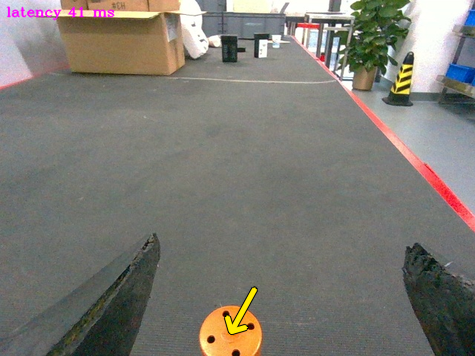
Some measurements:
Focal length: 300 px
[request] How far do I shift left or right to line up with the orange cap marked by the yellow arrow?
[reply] 1.7 centimeters to the left
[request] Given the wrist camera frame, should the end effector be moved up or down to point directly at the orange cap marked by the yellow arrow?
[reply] down
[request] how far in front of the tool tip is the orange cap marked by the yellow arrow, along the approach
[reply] about 5.8 centimeters
